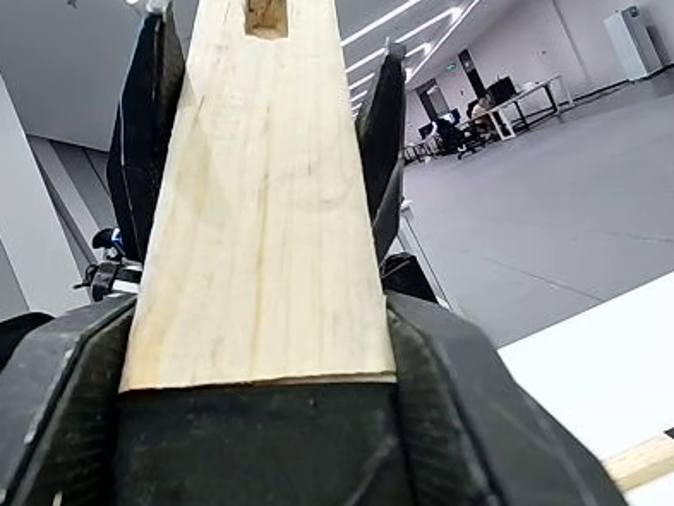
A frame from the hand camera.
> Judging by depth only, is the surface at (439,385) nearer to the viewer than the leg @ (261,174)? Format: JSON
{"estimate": true}
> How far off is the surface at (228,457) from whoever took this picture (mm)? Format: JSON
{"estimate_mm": 68}
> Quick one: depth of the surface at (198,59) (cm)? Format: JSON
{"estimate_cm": 11.3}
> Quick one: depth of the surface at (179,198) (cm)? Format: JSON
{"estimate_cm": 9.0}
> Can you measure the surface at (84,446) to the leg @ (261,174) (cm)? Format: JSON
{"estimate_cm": 5.6}
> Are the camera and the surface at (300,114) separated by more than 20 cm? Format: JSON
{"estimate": false}
